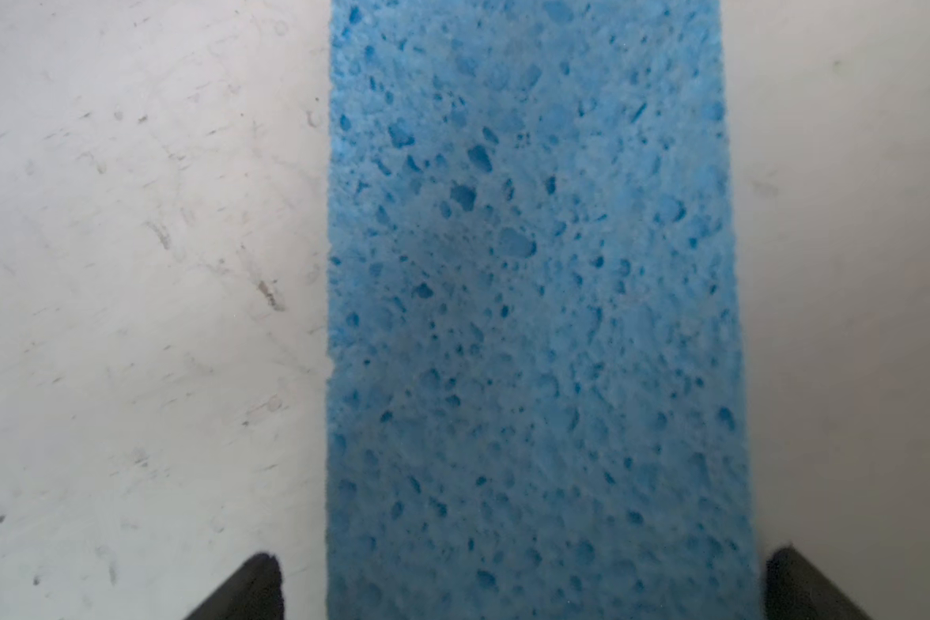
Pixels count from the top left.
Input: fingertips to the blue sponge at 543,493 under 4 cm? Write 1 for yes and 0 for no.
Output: 1
